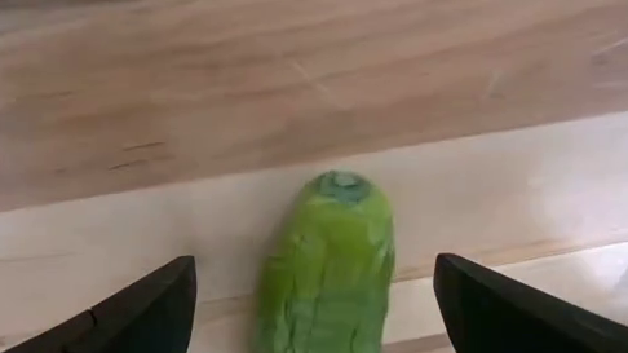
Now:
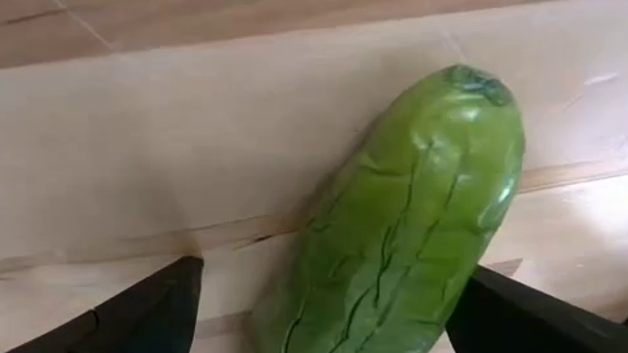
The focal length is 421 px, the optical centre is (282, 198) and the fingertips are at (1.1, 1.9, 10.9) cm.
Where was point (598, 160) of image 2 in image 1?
[561, 239]
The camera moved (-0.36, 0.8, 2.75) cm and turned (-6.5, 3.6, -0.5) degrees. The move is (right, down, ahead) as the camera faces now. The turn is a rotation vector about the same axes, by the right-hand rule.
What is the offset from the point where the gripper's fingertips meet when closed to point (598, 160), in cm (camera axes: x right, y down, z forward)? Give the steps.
Match in image 1: (561, 239)
Lens distortion: small
Without the rotation = (561, 239) rotated by (6.5, -3.6, 0.5) degrees = (523, 193)
Parallax in x = 523 - 598 = -75 px
Pixels from centre = 523 - 282 = 241 px
Depth = (focal length * move right - pixels from centre * move ahead) / parallax = (421 * (-0.36) - 241 * 2.75) / (-75) = (-151.56 - 662.75) / (-75) = -814.31 / (-75) = 10.9 cm
Right of the camera = (x - centre x) * depth / focal length = (598 - 282) * 10.9 / 421 = 8.2 cm
Down from the camera = (y - centre y) * depth / focal length = (160 - 198) * 10.9 / 421 = -1.0 cm
From the fingertips = (right, down, depth) - fingertips = (8.2, -1.0, 10.9) - (1.1, 1.9, 10.9) = (7.1, -2.9, 0.0) cm
If I closed now, would that point be between the fingertips? no
